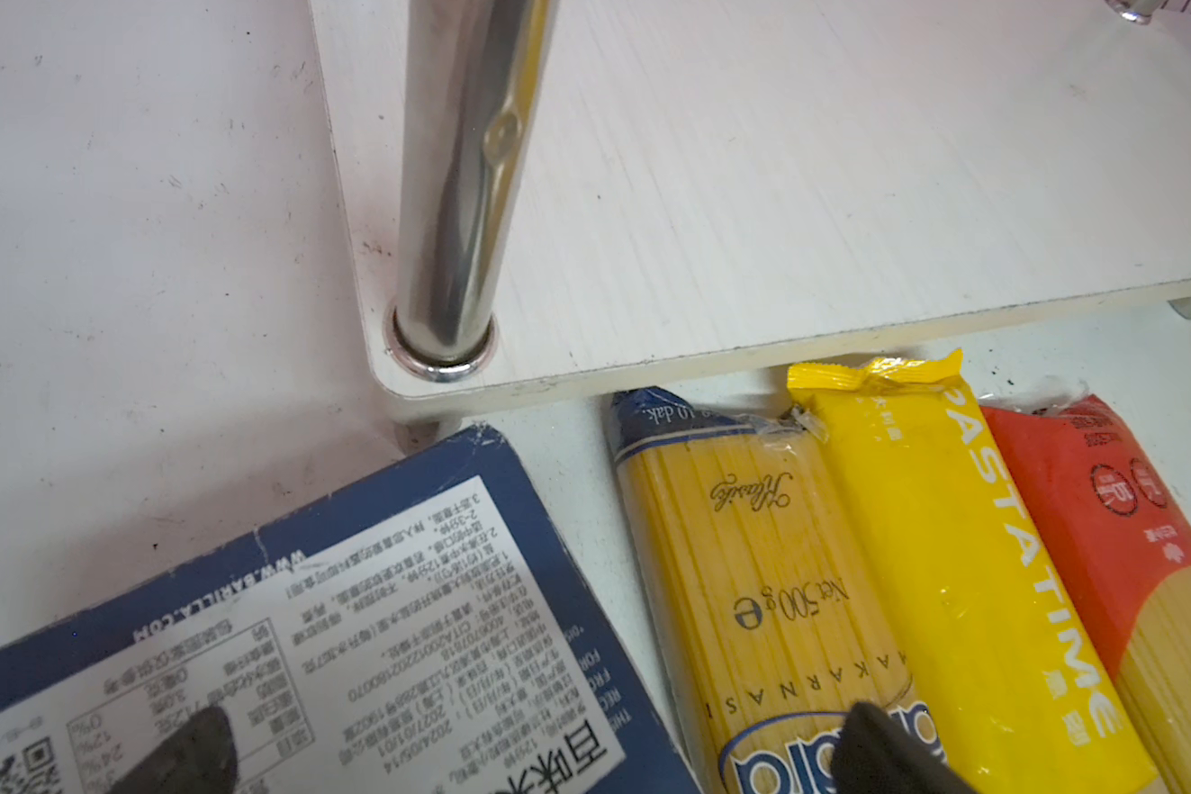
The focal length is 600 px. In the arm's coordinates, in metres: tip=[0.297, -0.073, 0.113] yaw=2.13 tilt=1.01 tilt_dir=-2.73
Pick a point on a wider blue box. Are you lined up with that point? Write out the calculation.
Wider blue box: at (259, 713)
Where the gripper would land if it went straight down: (492, 750)
Error right in the image ≈ -0.045 m
Error up in the image ≈ 0.006 m
Image right, in the arm's axes = (cos(yaw), sin(yaw)) = (cos(2.13), sin(2.13)) = (-0.531, 0.848)
Image up, in the arm's axes = (-sin(yaw), cos(yaw)) = (-0.848, -0.531)
Move = error right × image right + error up × image up = -0.045 × (-0.531, 0.848) + 0.006 × (-0.848, -0.531) = (0.019, -0.041) m
Goal = tip + move = (0.297, -0.073) + (0.019, -0.041) = (0.316, -0.114) m
Length of the move = √(0.019² + (-0.041)²) = 0.045 m
Lined up (within 0.02 m)? 0.045 ≥ 0.02, so no
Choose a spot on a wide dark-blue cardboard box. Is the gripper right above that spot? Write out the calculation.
Wide dark-blue cardboard box: at (316, 620)
Where the gripper would land if it went straight down: (492, 750)
Error right in the image ≈ -0.037 m
Error up in the image ≈ 0.022 m
Image right, in the arm's axes = (cos(yaw), sin(yaw)) = (cos(2.13), sin(2.13)) = (-0.531, 0.848)
Image up, in the arm's axes = (-sin(yaw), cos(yaw)) = (-0.848, -0.531)
Move = error right × image right + error up × image up = -0.037 × (-0.531, 0.848) + 0.022 × (-0.848, -0.531) = (0.001, -0.043) m
Goal = tip + move = (0.297, -0.073) + (0.001, -0.043) = (0.298, -0.116) m
Length of the move = √(0.001² + (-0.043)²) = 0.043 m
Lined up (within 0.02 m)? 0.043 ≥ 0.02, so no
